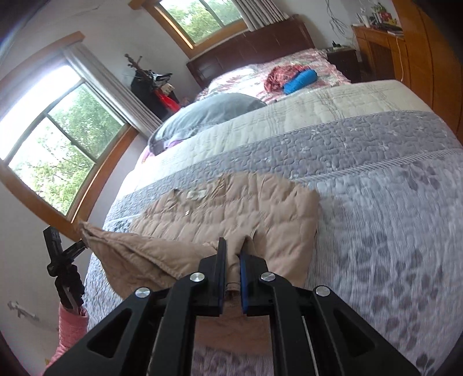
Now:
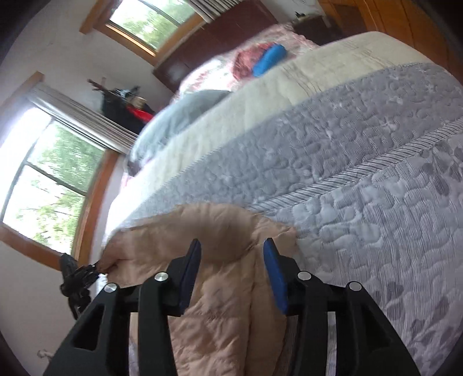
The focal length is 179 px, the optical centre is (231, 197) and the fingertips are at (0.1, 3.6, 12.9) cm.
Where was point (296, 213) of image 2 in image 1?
[319, 186]
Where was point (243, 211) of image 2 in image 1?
[285, 180]
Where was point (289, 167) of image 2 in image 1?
[317, 159]
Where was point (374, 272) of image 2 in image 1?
[367, 224]
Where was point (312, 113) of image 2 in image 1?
[336, 130]
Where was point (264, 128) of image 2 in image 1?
[301, 133]
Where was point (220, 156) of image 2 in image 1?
[264, 145]
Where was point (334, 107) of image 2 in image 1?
[351, 130]
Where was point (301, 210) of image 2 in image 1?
[323, 184]
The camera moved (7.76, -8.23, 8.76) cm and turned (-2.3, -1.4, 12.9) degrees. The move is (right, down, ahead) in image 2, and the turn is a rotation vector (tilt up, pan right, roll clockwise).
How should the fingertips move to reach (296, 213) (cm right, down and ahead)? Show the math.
In image 1: (319, 186)
Lens distortion: too large to triangulate
Depth by eye ≈ 18.9 cm
Right of the camera ≈ 7.2 cm
Down from the camera ≈ 1.8 cm
From the fingertips = (right, down, depth) − fingertips = (7.2, 1.8, 18.9) − (0.1, 3.6, 12.9) = (7.1, -1.8, 6.0) cm
Is that point where the fingertips would close? no
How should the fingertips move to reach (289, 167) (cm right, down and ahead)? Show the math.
In image 1: (317, 159)
Lens distortion: too large to triangulate
Depth by eye ≈ 21.8 cm
Right of the camera ≈ 7.4 cm
Down from the camera ≈ -3.8 cm
From the fingertips = (right, down, depth) − fingertips = (7.4, -3.8, 21.8) − (0.1, 3.6, 12.9) = (7.3, -7.4, 8.9) cm
Is that point where the fingertips would close? no
